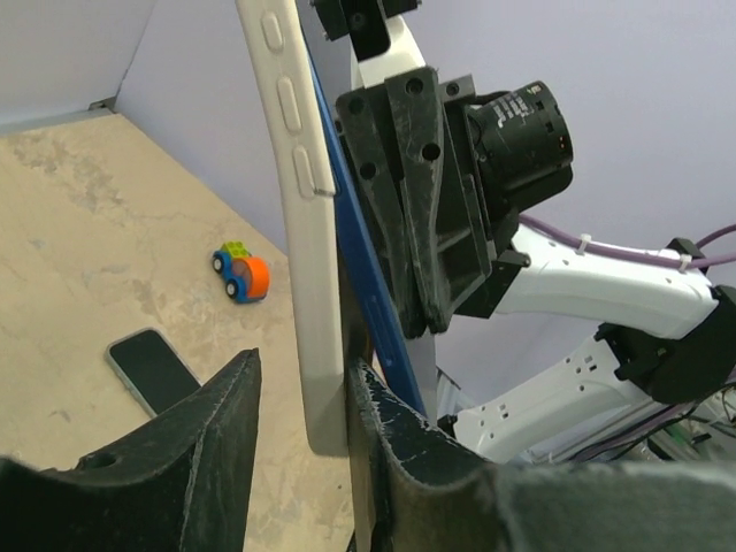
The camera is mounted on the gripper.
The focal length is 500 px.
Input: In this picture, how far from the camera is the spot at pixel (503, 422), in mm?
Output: about 553 millimetres
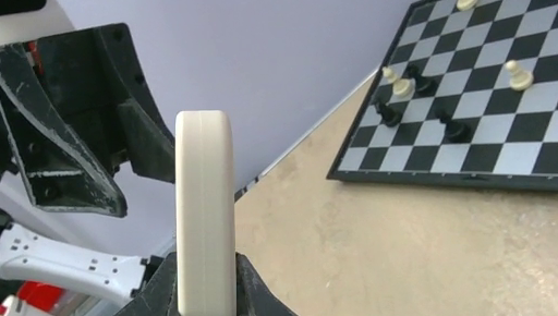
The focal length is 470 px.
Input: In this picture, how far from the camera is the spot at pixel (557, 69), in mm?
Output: about 520 millimetres
